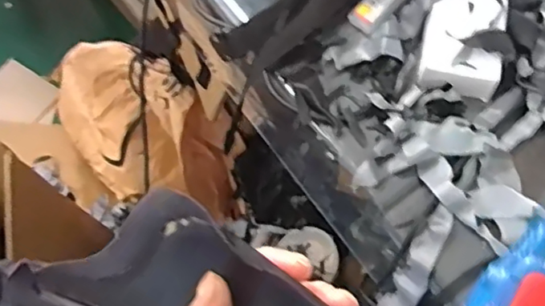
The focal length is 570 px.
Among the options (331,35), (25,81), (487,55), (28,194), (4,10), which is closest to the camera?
(487,55)

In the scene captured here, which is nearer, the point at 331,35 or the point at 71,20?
the point at 331,35

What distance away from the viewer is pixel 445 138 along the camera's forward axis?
0.453 m

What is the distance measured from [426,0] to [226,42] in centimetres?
18.2

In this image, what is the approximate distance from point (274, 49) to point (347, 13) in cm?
7.7

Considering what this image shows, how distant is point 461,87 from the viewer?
46.9 centimetres

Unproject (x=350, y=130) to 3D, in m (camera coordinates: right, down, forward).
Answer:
(0.066, -0.019, 0.476)

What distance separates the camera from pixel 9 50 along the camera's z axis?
5.635ft

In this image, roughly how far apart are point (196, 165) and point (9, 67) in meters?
0.756

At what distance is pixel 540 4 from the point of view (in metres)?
0.502

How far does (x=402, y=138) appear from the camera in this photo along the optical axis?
46.5 centimetres

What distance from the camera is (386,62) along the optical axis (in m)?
0.498

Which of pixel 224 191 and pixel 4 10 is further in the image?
pixel 4 10

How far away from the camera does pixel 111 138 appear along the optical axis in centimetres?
126.0

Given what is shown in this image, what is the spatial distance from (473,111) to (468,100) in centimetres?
1.3

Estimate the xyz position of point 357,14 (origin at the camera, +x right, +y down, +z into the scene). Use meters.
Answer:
(0.078, -0.125, 0.512)

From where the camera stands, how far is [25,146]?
4.675 feet

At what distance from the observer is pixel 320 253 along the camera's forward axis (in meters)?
1.016

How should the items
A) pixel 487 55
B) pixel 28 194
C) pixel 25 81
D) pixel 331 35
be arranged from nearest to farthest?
1. pixel 487 55
2. pixel 331 35
3. pixel 28 194
4. pixel 25 81

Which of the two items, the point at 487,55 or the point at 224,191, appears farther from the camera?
the point at 224,191

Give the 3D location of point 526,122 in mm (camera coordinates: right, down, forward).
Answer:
(216, -26, 467)

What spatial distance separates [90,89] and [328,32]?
0.843 metres

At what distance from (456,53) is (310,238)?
2.078 feet
